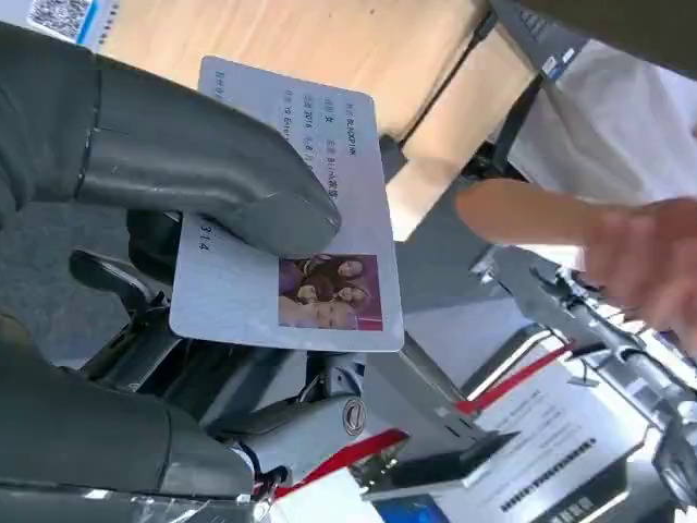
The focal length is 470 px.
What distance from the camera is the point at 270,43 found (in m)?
0.330

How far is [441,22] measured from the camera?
16.97 inches

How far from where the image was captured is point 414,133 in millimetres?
522

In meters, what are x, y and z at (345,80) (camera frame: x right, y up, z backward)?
(-0.003, 0.154, -0.401)

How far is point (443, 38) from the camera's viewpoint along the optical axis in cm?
44.9

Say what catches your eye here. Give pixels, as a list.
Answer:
- card (242,288)

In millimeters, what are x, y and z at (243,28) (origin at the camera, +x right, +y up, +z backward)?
(-70, 154, -309)

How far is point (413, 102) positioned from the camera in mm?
486

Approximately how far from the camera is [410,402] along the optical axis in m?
1.452

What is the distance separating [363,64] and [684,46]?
0.734 ft

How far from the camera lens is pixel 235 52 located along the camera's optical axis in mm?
317

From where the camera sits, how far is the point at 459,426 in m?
1.486
